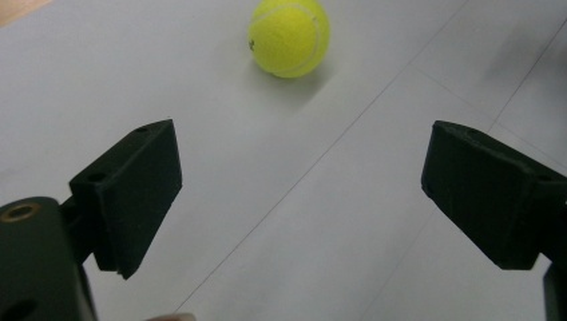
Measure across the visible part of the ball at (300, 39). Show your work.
Real span ≈ 6.4 cm
Endpoints: (248, 39), (329, 39)
Span in the image = 329 − 248 = 81 px
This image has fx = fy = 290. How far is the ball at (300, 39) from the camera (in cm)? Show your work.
Depth = focal length × real span ÷ span in the image = 290 × 6.4 ÷ 81 = 22.9 cm
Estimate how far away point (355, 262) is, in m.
0.199
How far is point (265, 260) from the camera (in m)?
0.195
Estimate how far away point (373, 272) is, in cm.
19.8
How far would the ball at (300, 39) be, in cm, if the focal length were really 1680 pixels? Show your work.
Depth = focal length × real span ÷ span in the image = 1680 × 6.4 ÷ 81 = 132.7 cm
